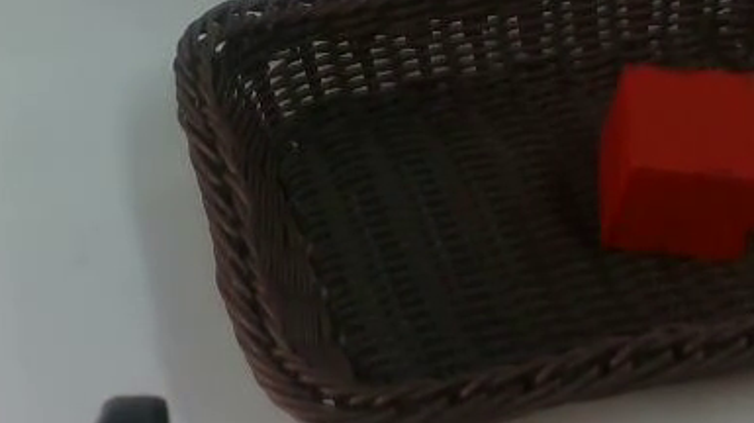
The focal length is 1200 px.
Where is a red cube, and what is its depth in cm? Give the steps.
Position in the image: (688, 165)
Opposite edges: (682, 255), (695, 72)
Size in the image = √((695 - 682)² + (255 - 72)²) = 183 px
True size ≈ 6.8 cm
Depth = focal length · true size / size in the image = 1200 · 6.8 / 183 = 44.6 cm
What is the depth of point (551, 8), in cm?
49.3
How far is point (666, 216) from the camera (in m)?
0.433
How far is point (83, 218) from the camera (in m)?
0.492
